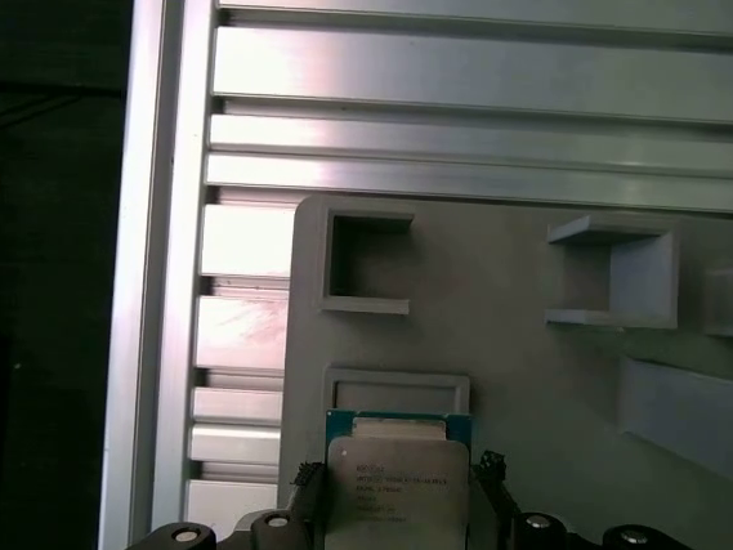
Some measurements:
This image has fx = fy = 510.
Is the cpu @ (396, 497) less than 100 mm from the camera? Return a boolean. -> False
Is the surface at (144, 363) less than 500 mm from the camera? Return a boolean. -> True
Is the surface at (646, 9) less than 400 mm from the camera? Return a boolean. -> True
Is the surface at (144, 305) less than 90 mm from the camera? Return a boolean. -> False
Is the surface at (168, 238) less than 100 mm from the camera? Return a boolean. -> False
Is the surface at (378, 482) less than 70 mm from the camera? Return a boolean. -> False
